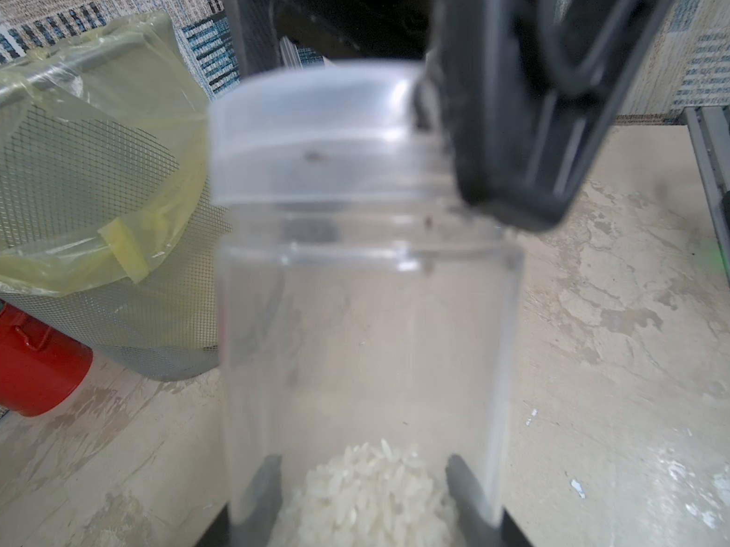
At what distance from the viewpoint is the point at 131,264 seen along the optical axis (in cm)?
22.8

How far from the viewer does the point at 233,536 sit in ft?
0.21

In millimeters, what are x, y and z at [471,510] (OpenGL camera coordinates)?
(24, -49, -71)

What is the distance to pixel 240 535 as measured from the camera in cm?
6.4

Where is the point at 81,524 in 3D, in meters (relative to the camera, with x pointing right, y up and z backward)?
(-0.261, -0.217, -0.293)

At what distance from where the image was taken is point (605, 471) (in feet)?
0.75

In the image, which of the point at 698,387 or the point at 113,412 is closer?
the point at 698,387

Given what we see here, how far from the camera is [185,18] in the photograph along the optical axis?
0.53m

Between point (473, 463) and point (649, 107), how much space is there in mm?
619

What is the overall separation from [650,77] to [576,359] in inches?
18.76

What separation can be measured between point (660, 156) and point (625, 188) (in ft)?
0.25

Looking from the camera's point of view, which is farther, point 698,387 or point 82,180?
point 698,387

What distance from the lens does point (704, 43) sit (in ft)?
1.40

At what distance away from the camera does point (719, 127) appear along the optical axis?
41.0cm

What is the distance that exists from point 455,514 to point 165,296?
11.37 inches

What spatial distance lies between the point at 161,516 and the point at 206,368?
128 millimetres

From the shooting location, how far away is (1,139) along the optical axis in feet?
0.54

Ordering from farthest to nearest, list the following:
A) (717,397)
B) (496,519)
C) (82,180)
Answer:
(717,397)
(82,180)
(496,519)

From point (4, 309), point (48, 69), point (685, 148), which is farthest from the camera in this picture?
point (685, 148)

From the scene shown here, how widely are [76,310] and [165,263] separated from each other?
68 millimetres

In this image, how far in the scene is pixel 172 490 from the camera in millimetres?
291

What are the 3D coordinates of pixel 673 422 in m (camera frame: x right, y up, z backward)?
(0.232, -0.104, -0.236)
